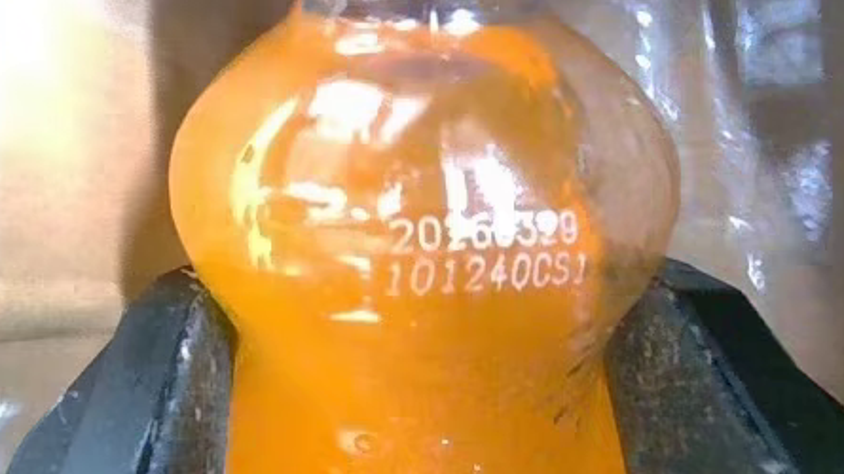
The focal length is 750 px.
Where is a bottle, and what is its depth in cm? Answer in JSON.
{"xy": [425, 196], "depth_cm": 7.2}
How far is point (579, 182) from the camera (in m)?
0.074
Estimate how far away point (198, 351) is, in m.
0.080
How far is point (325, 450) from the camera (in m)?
0.085
